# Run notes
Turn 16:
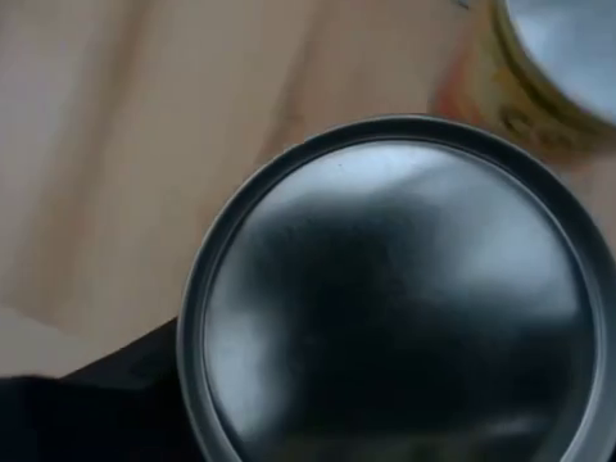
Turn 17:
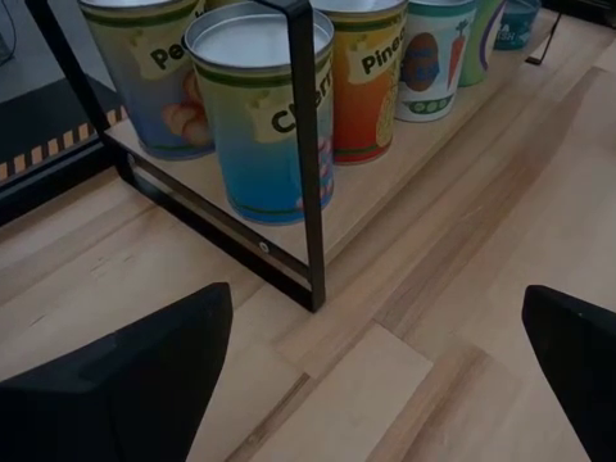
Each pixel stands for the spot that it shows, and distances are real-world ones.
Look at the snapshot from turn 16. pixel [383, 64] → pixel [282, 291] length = 150 millimetres.
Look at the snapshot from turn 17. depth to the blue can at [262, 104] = 187 millimetres.
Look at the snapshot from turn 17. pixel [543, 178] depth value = 328 millimetres.
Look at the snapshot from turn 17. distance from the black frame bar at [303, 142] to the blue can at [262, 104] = 36 millimetres.
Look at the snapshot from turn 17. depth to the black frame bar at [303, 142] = 164 millimetres.
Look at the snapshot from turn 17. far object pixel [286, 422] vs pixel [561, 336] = Pixel [286, 422].
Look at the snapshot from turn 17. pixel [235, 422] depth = 223 millimetres.
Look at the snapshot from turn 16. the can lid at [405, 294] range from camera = 63 millimetres.
